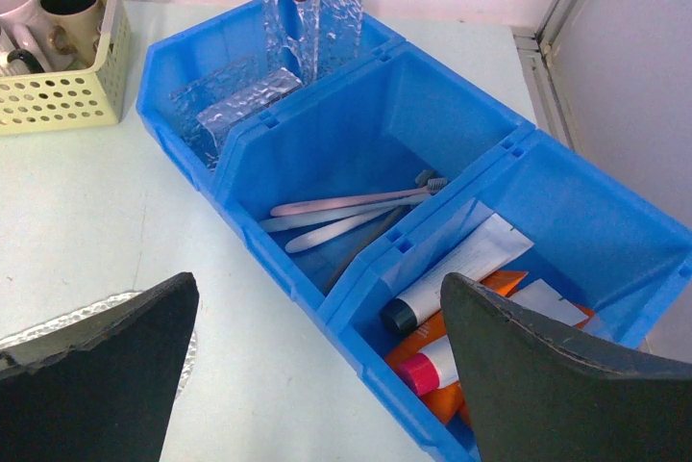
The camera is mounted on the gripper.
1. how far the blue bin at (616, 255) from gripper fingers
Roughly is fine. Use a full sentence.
The gap between the jaw tips and the blue bin at (616, 255) is about 32 cm.
